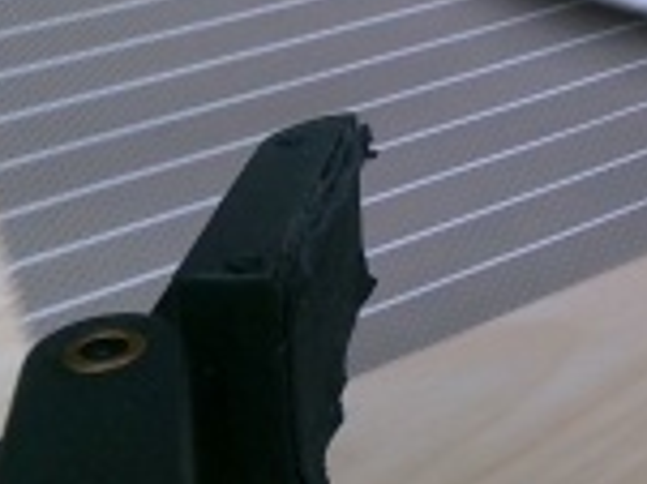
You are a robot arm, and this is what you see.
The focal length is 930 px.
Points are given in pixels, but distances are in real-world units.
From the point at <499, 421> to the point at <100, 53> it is 131 mm.
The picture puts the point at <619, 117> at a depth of 232 mm.
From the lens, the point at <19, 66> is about 235 mm away.
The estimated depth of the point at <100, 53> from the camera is 238 mm.
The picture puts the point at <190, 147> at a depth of 224 mm.
